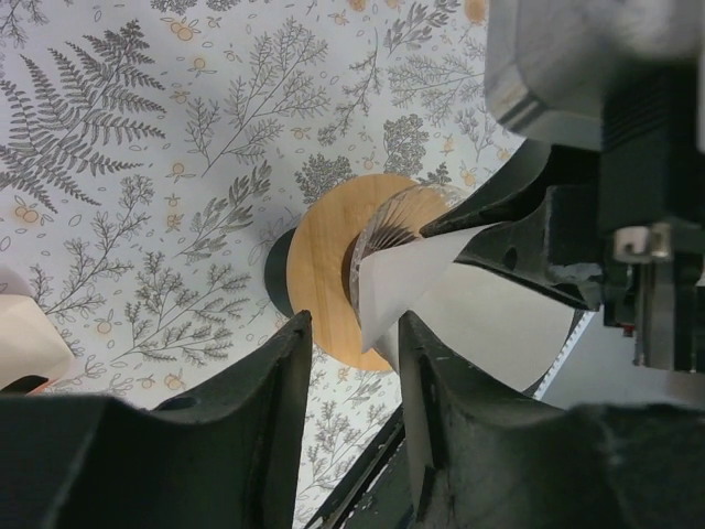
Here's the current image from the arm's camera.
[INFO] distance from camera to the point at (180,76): 0.34 meters
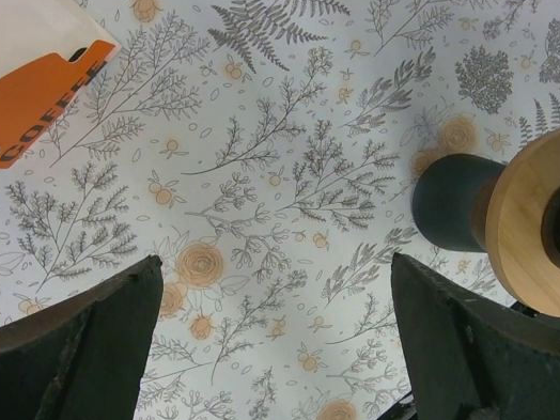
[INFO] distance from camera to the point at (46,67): 0.24 meters
